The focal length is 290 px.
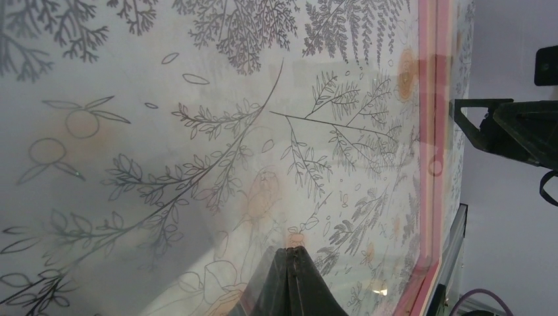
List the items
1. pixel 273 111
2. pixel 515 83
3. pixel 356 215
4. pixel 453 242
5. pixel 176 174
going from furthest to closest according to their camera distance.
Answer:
pixel 453 242 > pixel 515 83 > pixel 356 215 > pixel 273 111 > pixel 176 174

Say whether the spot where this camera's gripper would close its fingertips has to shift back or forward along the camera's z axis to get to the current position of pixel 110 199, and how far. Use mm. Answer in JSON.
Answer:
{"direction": "back", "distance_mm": 23}

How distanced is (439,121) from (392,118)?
87 mm

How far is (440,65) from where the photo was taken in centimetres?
24.5

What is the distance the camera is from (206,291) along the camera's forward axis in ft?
0.33

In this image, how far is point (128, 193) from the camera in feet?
0.25

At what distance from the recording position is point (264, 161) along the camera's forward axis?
11.3 centimetres

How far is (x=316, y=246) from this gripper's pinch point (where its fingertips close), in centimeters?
6.2

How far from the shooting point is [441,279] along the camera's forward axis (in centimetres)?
47.6

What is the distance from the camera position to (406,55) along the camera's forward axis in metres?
0.22

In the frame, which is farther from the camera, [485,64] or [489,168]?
[489,168]

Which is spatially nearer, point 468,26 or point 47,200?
point 47,200

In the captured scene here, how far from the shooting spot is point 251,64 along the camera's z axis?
0.332 ft

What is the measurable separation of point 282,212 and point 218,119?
54mm

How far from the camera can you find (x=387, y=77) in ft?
0.65

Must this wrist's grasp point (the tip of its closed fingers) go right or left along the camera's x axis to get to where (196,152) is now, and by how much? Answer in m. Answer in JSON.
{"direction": "left", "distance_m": 0.028}

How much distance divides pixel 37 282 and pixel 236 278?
2.49 inches

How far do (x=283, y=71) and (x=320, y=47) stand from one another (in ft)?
0.10

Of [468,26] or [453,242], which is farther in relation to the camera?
[453,242]

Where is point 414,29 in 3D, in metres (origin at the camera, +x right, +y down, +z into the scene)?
(0.107, -0.102, 0.225)

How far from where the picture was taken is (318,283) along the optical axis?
0.07m

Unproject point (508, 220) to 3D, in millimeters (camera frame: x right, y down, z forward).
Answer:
(457, 126, 562)

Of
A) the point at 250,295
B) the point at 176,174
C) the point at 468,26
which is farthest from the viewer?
the point at 468,26

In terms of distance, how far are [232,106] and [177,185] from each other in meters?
0.03

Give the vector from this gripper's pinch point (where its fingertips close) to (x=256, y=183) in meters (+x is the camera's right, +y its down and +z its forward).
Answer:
(-0.011, -0.024, 0.017)

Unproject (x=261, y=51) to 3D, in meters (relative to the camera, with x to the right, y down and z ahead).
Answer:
(-0.007, -0.039, 0.104)

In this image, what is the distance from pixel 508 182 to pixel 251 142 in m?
0.62
